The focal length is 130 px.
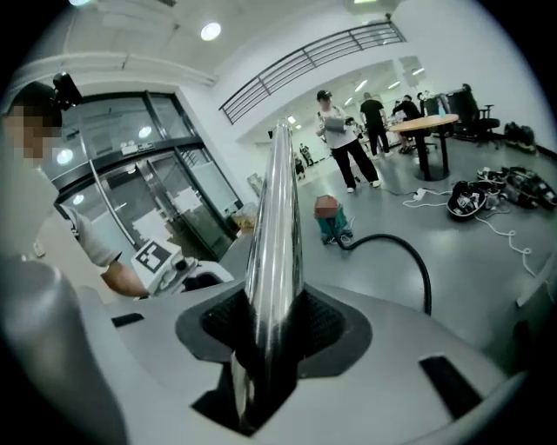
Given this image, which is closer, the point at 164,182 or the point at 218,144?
the point at 164,182

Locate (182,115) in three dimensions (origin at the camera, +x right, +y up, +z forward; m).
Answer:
(-2.640, 2.923, 2.712)

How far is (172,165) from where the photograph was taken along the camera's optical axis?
2.238 m

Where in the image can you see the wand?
(273, 234)

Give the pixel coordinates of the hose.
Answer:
(413, 250)

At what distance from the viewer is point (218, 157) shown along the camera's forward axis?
3.228 m

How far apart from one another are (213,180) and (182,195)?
1054 mm

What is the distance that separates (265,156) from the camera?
5572mm

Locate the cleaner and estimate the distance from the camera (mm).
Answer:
(331, 225), 1253 mm

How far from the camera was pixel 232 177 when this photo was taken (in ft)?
11.308

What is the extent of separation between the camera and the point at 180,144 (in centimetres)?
240.7

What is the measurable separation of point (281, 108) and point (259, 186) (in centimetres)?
251.3

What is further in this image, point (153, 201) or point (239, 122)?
point (239, 122)

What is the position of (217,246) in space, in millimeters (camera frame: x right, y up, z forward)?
(-1254, -634, 2691)

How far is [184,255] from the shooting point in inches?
80.39

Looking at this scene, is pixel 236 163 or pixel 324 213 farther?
pixel 236 163

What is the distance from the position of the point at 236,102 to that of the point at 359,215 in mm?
4764

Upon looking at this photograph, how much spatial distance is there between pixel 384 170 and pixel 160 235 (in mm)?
4228

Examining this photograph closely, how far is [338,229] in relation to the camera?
1.352 meters

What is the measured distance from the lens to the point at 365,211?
1.515 meters
